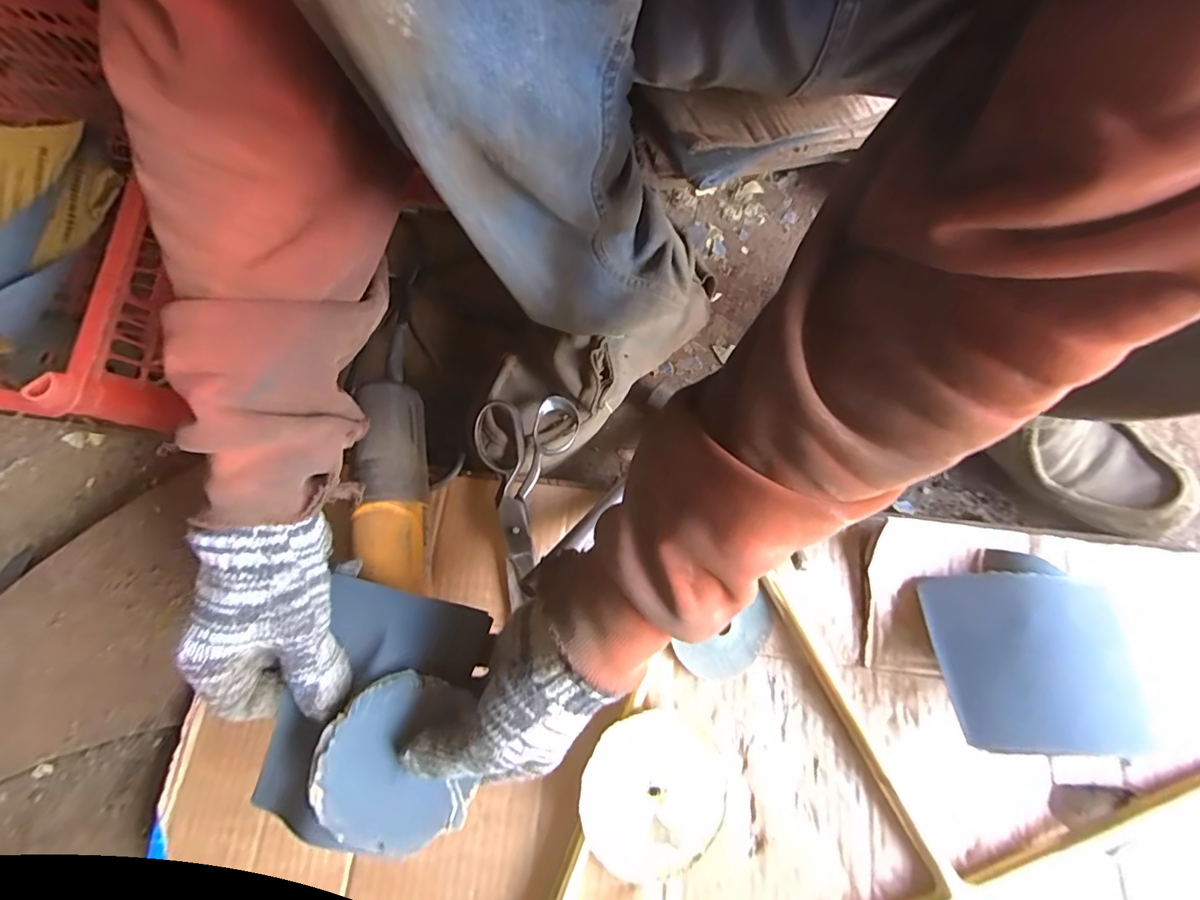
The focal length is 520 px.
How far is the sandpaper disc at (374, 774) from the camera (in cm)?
30.7
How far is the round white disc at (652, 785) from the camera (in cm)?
37.7
